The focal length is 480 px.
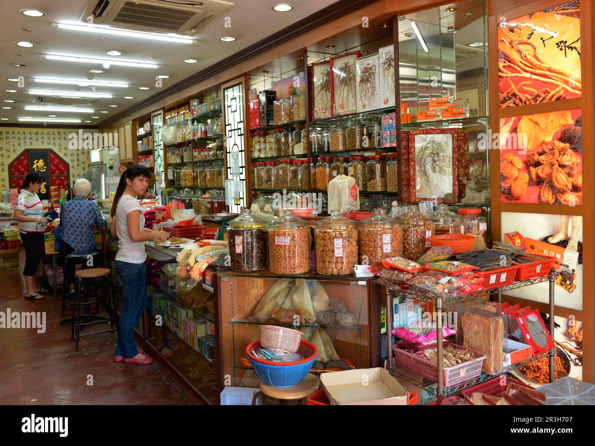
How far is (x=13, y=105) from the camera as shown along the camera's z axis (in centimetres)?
956

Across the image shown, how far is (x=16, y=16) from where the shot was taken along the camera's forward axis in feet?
14.4

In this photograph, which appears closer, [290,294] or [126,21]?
[290,294]

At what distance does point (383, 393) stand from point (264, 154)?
4.20m

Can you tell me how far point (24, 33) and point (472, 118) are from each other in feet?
14.8

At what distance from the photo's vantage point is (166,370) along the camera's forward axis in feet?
12.4

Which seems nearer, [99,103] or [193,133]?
[193,133]

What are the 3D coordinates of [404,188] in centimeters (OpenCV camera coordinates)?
(88, -28, 393)

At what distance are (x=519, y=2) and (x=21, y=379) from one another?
4529 mm

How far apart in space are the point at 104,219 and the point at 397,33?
407 centimetres

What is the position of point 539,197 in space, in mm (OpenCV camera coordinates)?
(1536, -162, 3033)

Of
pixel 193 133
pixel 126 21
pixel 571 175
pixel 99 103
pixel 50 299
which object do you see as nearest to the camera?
pixel 571 175

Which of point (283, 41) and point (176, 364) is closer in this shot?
point (176, 364)

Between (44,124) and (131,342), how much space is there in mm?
10511

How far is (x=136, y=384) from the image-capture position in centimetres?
363

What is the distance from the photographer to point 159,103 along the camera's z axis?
28.3ft

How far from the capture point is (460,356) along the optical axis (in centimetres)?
232

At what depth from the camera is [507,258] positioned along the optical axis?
2.39 m

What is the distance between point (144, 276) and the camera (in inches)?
157

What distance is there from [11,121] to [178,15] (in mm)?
9962

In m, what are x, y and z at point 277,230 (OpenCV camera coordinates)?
(-0.10, 0.04, 2.44)

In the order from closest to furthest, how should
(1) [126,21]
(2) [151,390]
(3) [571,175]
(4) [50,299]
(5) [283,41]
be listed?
(3) [571,175], (2) [151,390], (1) [126,21], (5) [283,41], (4) [50,299]

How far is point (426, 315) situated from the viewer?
273 cm
